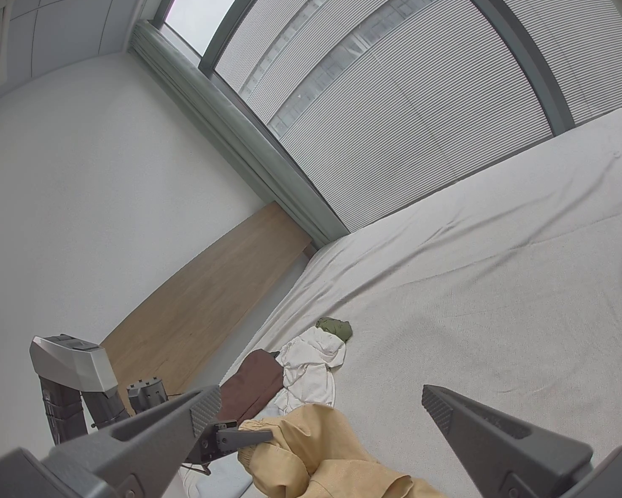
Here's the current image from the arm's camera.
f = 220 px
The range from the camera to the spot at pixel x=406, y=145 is 106.1 centimeters.
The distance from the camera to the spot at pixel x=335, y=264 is 106.7 centimeters.
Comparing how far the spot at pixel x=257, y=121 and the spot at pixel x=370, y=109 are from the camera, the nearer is the spot at pixel x=370, y=109.
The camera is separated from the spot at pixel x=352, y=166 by 127.9 centimeters.
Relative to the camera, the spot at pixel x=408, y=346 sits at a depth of 37.5 centimeters.
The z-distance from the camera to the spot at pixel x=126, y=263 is 85.0 centimeters.
